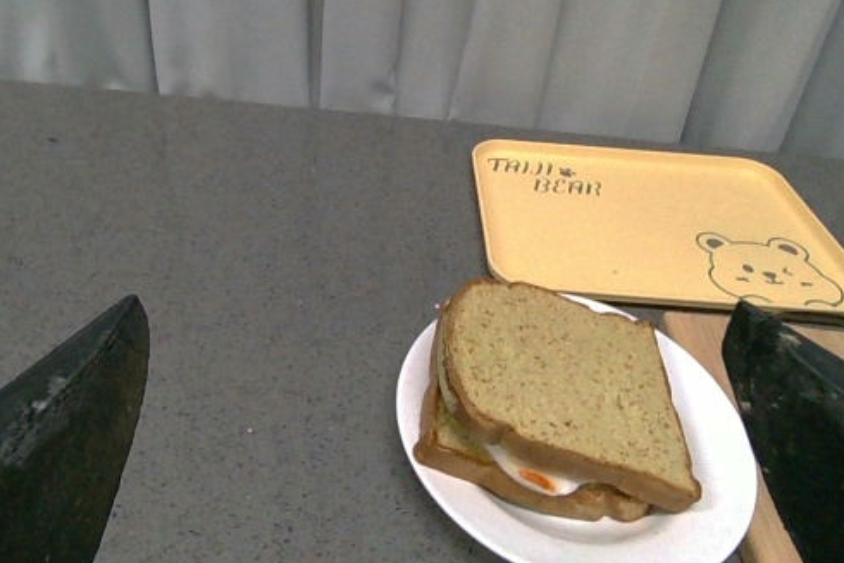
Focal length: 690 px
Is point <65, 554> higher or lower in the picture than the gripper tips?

lower

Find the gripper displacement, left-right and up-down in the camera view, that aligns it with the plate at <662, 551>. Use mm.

right by 136 mm, down by 256 mm

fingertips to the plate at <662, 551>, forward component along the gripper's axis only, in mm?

126 mm

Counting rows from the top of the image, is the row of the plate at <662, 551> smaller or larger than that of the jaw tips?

larger

